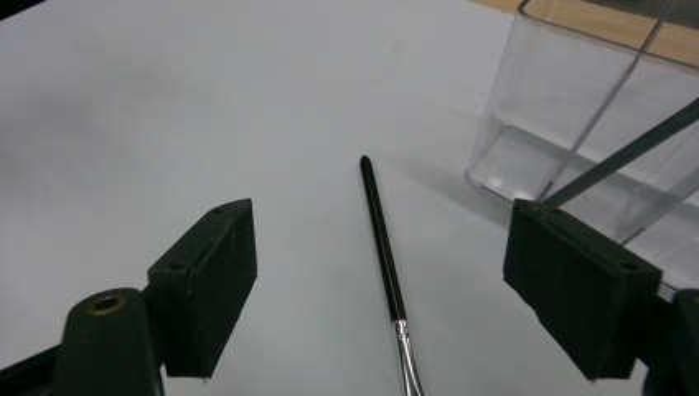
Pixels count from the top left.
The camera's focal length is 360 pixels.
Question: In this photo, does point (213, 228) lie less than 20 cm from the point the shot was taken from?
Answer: Yes

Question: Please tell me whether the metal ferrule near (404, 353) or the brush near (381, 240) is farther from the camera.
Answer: brush

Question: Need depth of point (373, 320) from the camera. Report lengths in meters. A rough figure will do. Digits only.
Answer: 0.17

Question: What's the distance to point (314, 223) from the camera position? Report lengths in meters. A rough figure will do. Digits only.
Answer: 0.20

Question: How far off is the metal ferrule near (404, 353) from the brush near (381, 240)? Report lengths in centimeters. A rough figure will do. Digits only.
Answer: 6

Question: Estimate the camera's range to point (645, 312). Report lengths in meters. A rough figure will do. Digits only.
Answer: 0.07

